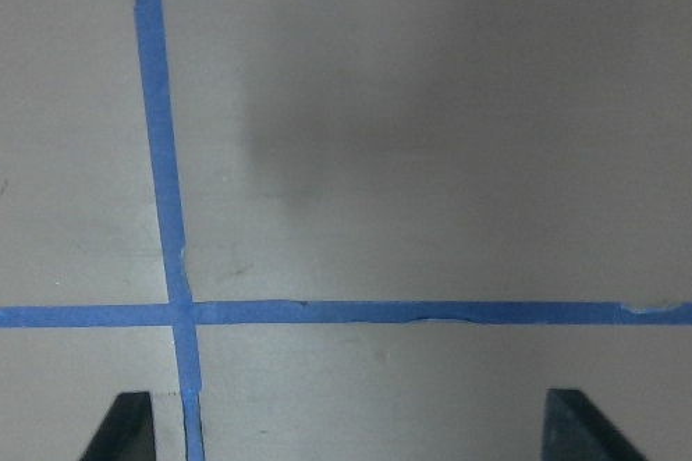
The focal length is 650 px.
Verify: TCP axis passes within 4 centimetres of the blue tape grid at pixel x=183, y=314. no
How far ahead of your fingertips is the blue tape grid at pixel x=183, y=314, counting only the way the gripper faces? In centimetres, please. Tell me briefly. Close to 11.2 centimetres.
